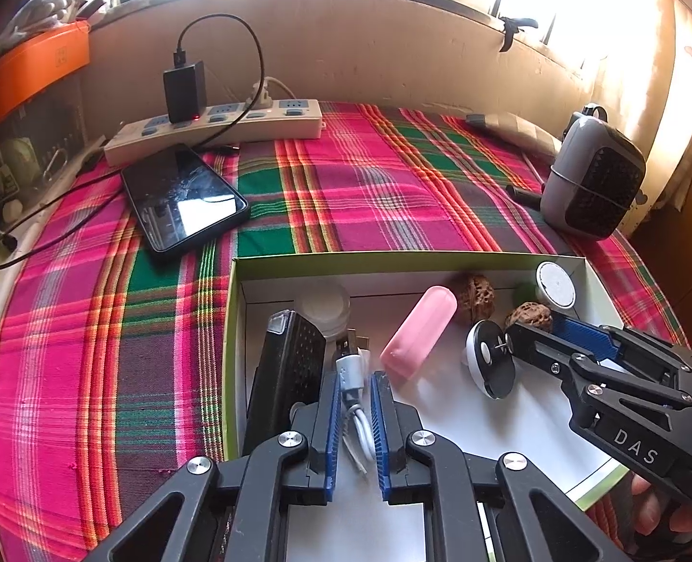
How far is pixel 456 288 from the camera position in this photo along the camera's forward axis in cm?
15.6

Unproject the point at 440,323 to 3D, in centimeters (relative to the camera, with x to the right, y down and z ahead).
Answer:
(4.4, 1.9, 13.2)

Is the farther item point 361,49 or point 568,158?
point 361,49

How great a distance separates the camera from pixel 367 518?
0.094 meters

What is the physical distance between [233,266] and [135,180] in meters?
0.184

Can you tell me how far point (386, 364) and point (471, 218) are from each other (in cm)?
16.1

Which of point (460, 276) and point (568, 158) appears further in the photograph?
point (568, 158)

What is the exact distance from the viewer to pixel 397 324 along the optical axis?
0.156 metres

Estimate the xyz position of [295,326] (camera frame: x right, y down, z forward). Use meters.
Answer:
(-0.020, 0.018, 0.117)

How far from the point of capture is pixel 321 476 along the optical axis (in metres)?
0.062

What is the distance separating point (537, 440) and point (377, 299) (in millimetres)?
123

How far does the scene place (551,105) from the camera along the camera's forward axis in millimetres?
442

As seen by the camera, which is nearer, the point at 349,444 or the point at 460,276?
the point at 349,444

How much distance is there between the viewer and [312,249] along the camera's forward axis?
18.5 centimetres

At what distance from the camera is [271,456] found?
0.066 meters

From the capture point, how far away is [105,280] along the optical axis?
0.151 meters

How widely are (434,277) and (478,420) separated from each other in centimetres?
8.0

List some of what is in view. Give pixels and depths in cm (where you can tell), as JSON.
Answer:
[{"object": "white usb cable", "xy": [352, 378]}, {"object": "plaid-covered desk", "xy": [354, 195], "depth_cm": 22.8}, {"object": "white box", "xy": [590, 479]}]
